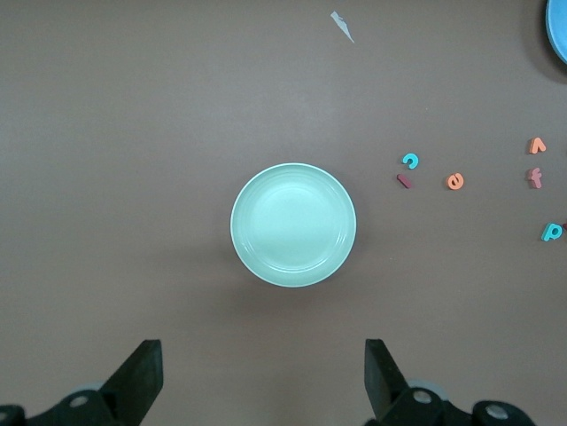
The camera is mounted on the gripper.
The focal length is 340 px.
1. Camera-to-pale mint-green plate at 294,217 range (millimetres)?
557
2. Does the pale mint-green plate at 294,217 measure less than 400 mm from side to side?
yes
